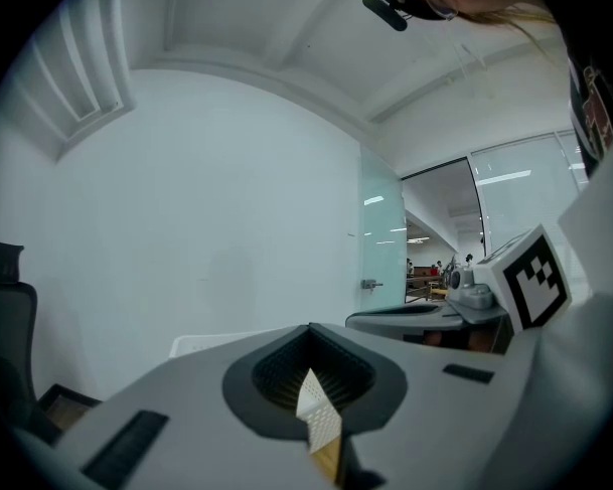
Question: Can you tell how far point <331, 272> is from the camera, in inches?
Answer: 47.9

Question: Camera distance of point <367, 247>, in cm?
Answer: 147.3

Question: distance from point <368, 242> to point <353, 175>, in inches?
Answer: 28.4

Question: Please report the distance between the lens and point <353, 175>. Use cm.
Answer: 146.6

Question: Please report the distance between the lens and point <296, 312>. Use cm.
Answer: 102.7

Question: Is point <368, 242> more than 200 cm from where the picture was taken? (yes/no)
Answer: No

